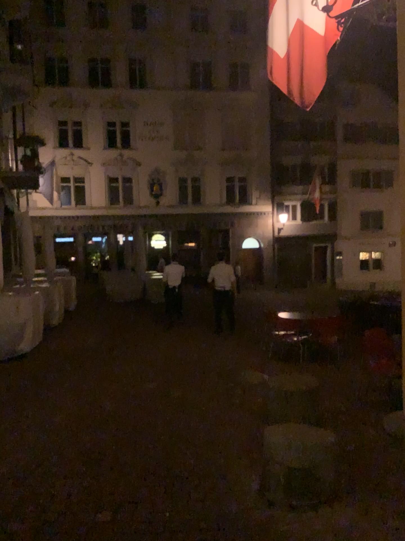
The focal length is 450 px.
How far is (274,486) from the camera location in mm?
2898

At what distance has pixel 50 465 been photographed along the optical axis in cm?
340

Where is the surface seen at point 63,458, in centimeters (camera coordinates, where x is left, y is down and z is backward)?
(108, 151, -351)

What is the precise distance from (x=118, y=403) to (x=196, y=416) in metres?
0.85

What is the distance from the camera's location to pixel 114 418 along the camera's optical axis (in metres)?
4.29

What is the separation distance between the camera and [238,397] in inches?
190

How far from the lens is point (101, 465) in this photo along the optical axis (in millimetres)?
3428

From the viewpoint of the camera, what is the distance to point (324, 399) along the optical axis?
4.54 m

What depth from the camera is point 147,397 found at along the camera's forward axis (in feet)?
15.8

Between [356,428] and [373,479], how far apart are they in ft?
3.00

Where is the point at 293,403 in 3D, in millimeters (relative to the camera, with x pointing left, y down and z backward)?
(-854, 1295, -4203)

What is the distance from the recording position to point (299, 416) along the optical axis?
4.05m

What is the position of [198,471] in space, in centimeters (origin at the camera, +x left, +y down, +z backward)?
(3, 154, -337)

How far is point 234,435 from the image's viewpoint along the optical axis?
4.01 m
